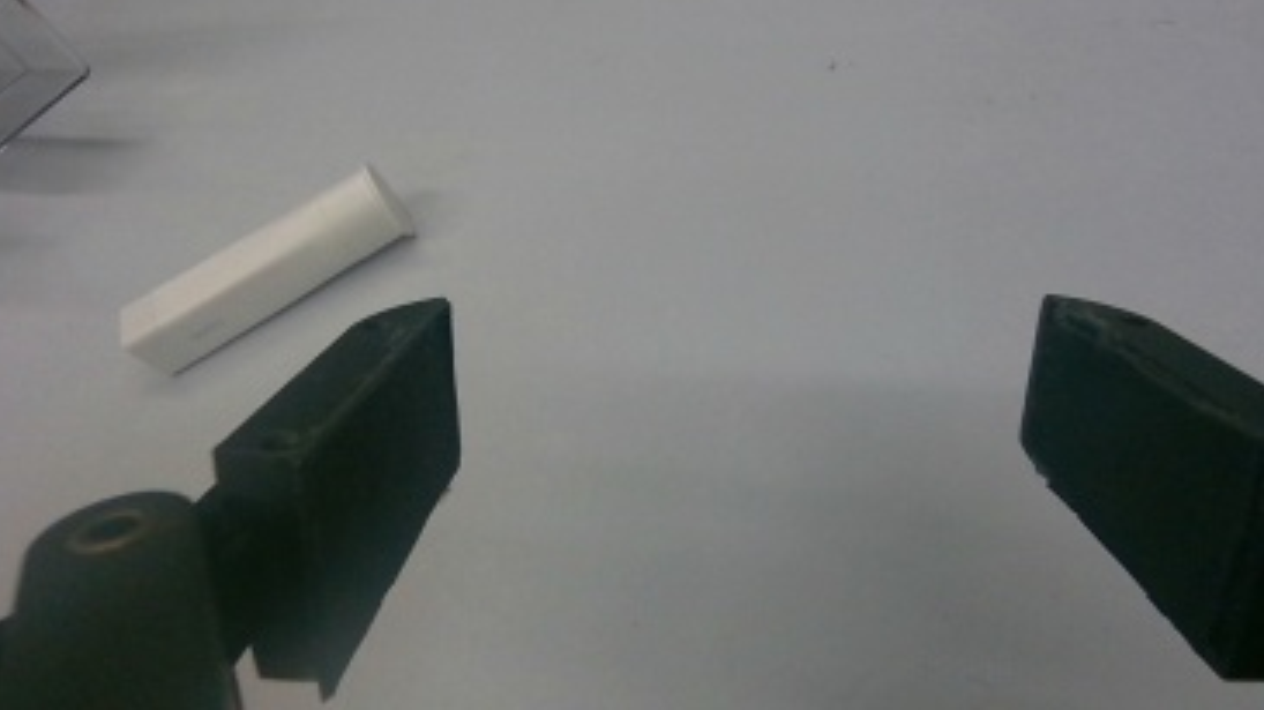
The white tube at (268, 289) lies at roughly 9.0 inches from the camera.
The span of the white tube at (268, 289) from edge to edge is 0.9 inches.
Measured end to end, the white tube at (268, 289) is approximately 3.5 inches.
